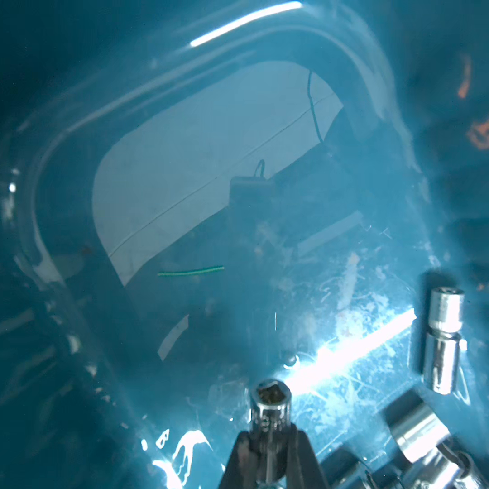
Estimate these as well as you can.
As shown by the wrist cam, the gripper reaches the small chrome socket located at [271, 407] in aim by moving up.
